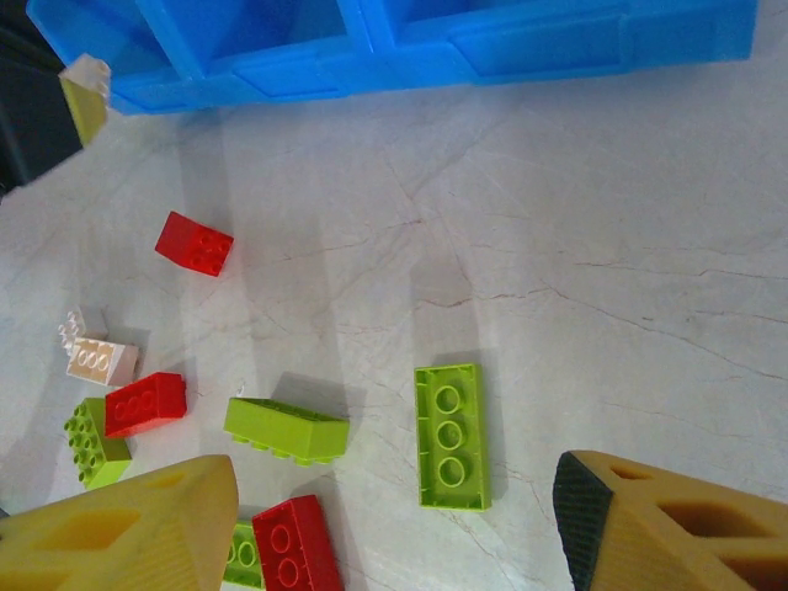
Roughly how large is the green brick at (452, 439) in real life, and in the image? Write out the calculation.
Real size ≈ 6.3 cm
Edge pixels: (449, 366), (455, 509)
Apparent size = sqrt((455 - 449)^2 + (509 - 366)^2) = 143 px
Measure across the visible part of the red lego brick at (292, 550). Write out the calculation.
Real size ≈ 3.7 cm
Edge pixels: (261, 558), (329, 541)
Apparent size = sqrt((329 - 261)^2 + (558 - 541)^2) = 70 px
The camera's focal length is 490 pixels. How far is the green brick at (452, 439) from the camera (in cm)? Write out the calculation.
Distance from the camera = focal length * real size / apparent size = 490 * 6.3 / 143 = 21.6 cm
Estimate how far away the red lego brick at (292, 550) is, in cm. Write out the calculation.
Distance from the camera = focal length * real size / apparent size = 490 * 3.7 / 70 = 25.9 cm
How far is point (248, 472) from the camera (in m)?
0.296
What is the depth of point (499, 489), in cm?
21.5
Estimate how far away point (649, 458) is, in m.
0.187
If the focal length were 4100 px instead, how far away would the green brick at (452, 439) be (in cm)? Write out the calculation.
Distance from the camera = focal length * real size / apparent size = 4100 * 6.3 / 143 = 180.6 cm
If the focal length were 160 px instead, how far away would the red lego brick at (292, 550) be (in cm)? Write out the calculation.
Distance from the camera = focal length * real size / apparent size = 160 * 3.7 / 70 = 8.5 cm
